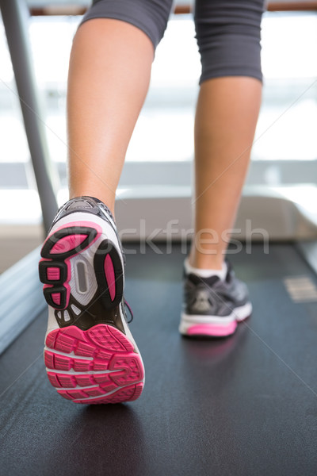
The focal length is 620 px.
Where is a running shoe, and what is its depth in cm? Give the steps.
Position in the image: (88, 308)
Opposite edges: (75, 198), (99, 403)
Size in pixels = sqrt((99 - 75)^2 + (403 - 198)^2) = 206 px
Physical size: about 23.0 cm
Depth = focal length * physical size / size in pixels = 620 * 23.0 / 206 = 69.2 cm
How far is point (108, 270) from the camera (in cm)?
67.7
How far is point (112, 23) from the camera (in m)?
0.743
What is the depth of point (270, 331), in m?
0.999
